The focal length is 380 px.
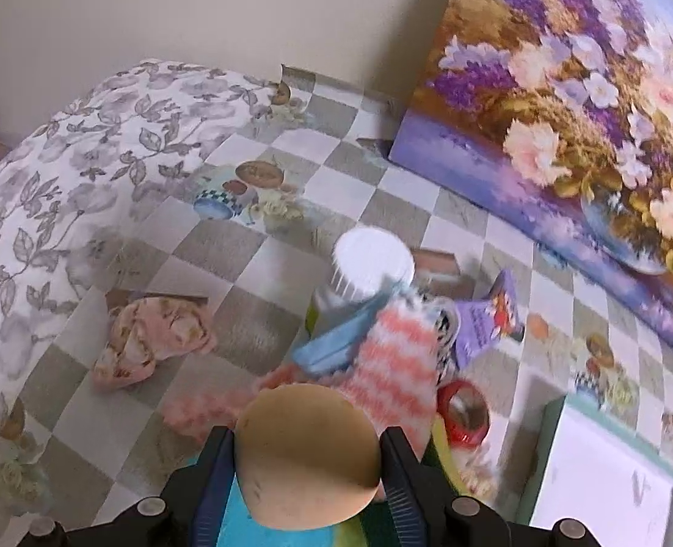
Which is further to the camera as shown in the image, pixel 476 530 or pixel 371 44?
pixel 371 44

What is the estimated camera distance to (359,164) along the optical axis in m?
0.428

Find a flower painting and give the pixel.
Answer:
(611,116)

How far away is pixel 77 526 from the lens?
0.561 ft

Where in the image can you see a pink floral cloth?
(149, 339)

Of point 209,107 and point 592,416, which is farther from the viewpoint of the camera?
point 209,107

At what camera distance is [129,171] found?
1.196 ft

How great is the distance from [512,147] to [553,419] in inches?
11.31

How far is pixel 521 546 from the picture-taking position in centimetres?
6.0

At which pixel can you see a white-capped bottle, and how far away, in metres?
(369, 265), 0.215 metres

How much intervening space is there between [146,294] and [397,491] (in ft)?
0.879

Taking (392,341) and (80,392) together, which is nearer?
(392,341)

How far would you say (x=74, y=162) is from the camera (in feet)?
1.194

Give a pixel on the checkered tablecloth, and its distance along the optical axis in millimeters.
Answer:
(257, 250), 331 millimeters

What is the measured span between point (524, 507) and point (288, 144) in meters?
0.442

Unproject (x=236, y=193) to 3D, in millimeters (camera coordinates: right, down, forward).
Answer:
(-100, -84, 367)

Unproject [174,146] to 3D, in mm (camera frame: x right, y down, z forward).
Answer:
(-184, -157, 397)

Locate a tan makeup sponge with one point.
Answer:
[311,458]

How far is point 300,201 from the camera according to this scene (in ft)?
1.232

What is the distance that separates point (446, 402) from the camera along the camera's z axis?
25.2 centimetres

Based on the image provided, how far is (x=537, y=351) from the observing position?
13.01 inches

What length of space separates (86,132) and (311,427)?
50.2 cm
